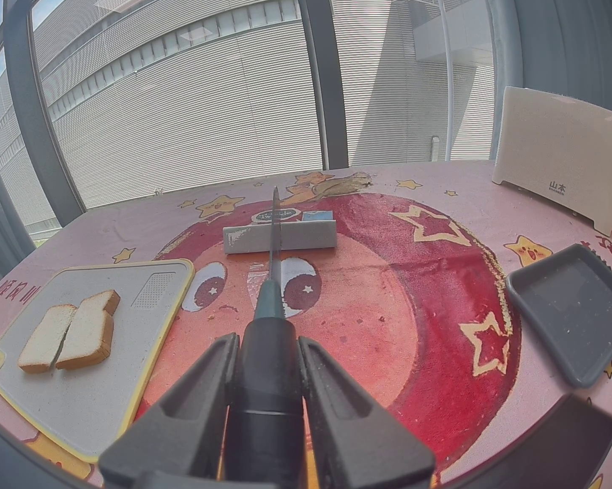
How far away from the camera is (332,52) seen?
46.9 centimetres

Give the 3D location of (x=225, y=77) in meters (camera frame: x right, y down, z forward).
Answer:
(-0.252, -0.566, 0.589)

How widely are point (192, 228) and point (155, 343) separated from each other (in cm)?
18.6

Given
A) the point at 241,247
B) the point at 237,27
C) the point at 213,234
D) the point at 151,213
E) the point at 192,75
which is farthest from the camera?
the point at 192,75

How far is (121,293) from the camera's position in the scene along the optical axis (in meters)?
0.17

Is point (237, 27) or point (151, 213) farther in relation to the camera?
point (237, 27)

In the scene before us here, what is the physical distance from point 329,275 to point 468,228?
0.16 metres

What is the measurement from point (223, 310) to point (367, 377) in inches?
4.35

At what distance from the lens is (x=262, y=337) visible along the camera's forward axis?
8.5 cm

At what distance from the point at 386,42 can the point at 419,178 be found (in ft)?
1.84

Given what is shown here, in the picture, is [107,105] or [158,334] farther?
[107,105]

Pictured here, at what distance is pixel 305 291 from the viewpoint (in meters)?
0.17

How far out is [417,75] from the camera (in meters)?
0.58

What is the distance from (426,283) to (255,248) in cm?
15.5

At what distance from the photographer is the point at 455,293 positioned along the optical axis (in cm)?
15.3

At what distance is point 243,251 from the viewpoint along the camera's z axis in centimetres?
21.7

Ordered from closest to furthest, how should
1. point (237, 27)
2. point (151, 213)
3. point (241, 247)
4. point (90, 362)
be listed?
point (90, 362) → point (241, 247) → point (151, 213) → point (237, 27)

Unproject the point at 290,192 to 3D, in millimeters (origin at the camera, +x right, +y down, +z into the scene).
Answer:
(-23, -80, 344)

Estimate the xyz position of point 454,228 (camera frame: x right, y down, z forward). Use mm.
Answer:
(158, -14, 217)

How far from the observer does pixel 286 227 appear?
20.9cm

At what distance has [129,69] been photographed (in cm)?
52.2

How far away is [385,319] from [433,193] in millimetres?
225

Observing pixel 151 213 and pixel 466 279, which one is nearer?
pixel 466 279
